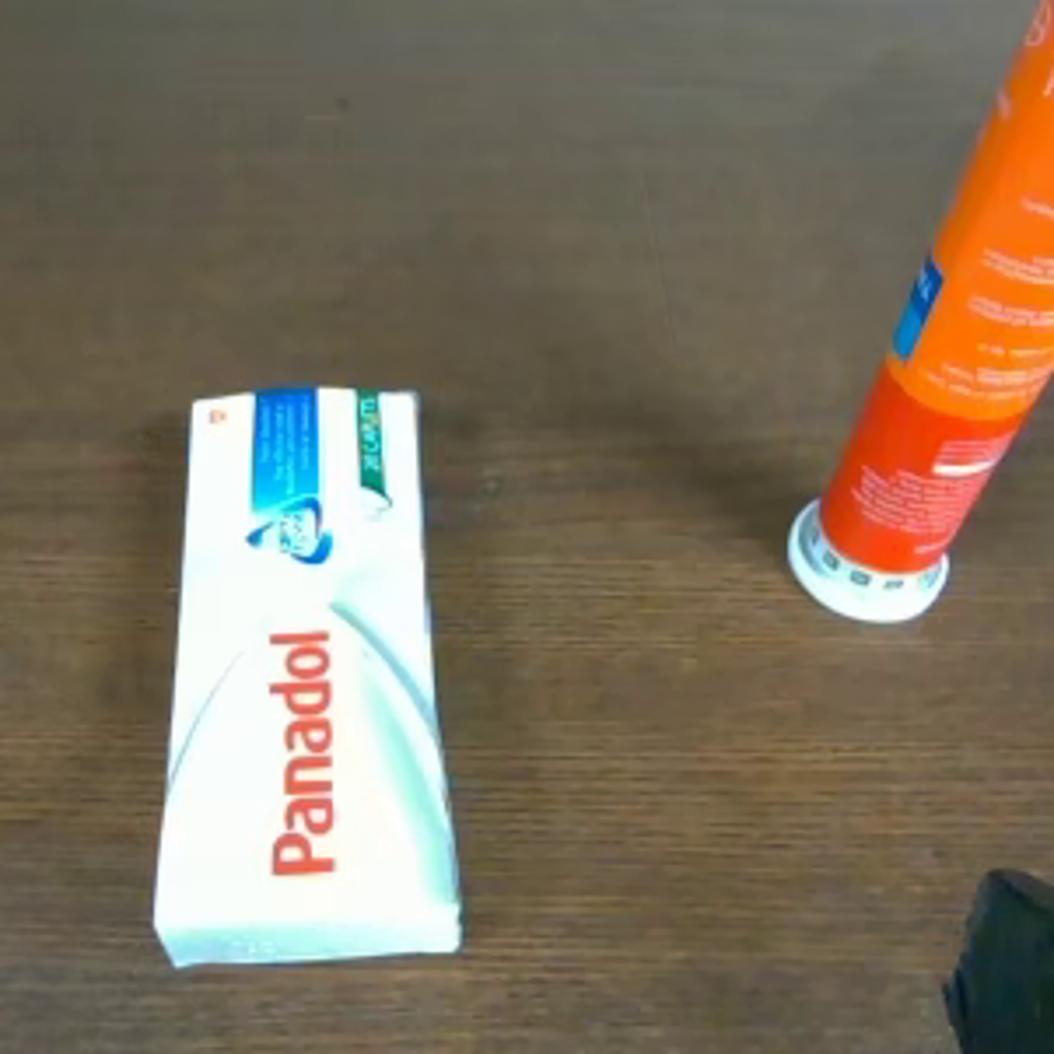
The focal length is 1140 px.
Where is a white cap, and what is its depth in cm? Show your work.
Location: (873, 593)
Endpoints: (790, 541), (928, 602)
Apparent span = √((928 − 790)² + (602 − 541)²) = 151 px
Real span ≈ 3.2 cm
Depth = focal length × real span ÷ apparent span = 1140 × 3.2 ÷ 151 = 24.2 cm
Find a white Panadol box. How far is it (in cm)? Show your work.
Location: (302, 828)
Endpoints: (176, 679), (431, 671)
Apparent span = √((431 − 176)² + (679 − 671)²) = 255 px
Real span ≈ 4.8 cm
Depth = focal length × real span ÷ apparent span = 1140 × 4.8 ÷ 255 = 21.5 cm
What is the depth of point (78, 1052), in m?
0.199
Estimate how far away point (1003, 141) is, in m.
0.172
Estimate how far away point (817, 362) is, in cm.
30.4
